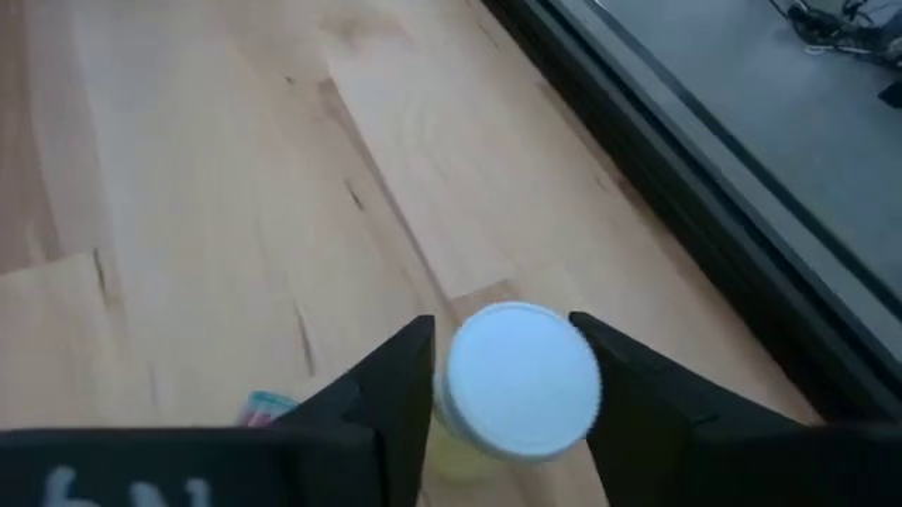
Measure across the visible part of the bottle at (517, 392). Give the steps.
Real span ≈ 2.5 cm
Edge pixels: (510, 460), (527, 303)
Apparent span = sqrt((527 - 510)^2 + (460 - 303)^2) = 158 px
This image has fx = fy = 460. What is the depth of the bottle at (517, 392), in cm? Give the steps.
Depth = focal length * real span / apparent span = 460 * 2.5 / 158 = 7.3 cm
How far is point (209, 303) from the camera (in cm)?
13.2
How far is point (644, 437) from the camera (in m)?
0.069
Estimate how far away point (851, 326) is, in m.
0.152
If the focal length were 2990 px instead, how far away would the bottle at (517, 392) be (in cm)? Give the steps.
Depth = focal length * real span / apparent span = 2990 * 2.5 / 158 = 47.3 cm
